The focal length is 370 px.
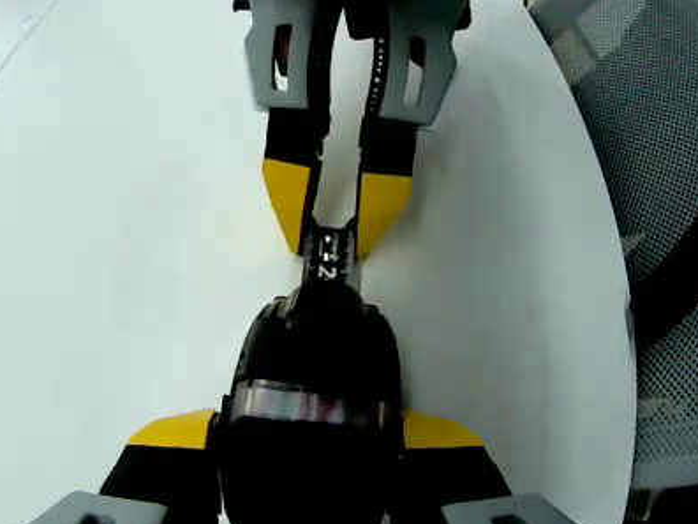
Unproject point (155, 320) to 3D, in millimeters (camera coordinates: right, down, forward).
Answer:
(-96, 30, 168)

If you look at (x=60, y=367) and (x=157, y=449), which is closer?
(x=157, y=449)

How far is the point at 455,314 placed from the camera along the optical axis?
0.186m

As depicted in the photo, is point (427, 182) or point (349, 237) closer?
point (349, 237)

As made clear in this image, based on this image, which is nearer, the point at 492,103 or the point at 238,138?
the point at 238,138

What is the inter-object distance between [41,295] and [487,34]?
1.286 feet

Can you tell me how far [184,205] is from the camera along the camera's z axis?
0.627ft

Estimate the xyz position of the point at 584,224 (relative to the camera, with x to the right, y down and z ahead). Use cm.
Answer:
(15.6, -2.2, 21.1)

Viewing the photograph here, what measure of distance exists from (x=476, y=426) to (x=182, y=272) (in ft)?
0.555

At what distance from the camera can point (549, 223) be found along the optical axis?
0.209m

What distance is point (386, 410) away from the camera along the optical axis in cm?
8.2

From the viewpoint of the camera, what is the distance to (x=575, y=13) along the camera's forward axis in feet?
0.849

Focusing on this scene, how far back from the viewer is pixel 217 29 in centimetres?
25.1

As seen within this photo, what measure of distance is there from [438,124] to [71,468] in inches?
11.69

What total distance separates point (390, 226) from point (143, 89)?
0.667ft

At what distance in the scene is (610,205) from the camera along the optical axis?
21.9cm

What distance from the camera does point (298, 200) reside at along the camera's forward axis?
0.161 metres
